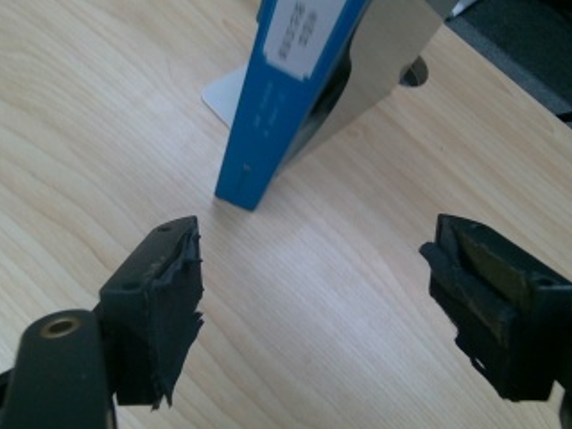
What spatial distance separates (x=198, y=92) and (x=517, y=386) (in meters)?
0.258

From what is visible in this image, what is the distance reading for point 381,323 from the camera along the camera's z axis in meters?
0.243

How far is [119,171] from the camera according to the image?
0.238 meters

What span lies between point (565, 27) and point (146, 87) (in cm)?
196.8

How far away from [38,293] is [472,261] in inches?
8.22

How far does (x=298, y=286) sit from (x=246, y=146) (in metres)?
0.096

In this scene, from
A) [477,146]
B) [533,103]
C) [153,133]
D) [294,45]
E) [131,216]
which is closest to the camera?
[294,45]

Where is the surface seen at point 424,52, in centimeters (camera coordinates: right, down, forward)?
(12.6, -14.7, 35.3)

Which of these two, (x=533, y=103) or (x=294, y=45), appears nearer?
(x=294, y=45)

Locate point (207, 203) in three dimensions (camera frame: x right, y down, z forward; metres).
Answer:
(-0.049, -0.007, 0.245)

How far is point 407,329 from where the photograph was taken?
0.246 meters

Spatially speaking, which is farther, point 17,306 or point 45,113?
point 45,113

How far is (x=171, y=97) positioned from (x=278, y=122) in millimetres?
133

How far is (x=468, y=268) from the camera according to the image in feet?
0.280

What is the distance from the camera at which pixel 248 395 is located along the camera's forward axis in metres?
0.209

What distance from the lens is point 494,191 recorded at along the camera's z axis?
0.309 metres

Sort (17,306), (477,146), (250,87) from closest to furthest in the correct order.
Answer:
1. (250,87)
2. (17,306)
3. (477,146)

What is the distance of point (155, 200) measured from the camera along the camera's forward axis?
0.237 meters

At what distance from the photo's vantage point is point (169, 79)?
0.273 m

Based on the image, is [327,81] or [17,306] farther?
[17,306]

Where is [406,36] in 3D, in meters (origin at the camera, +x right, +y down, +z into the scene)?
(0.067, -0.100, 0.218)

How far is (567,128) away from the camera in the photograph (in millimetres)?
363

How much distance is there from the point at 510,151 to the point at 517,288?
0.308 metres
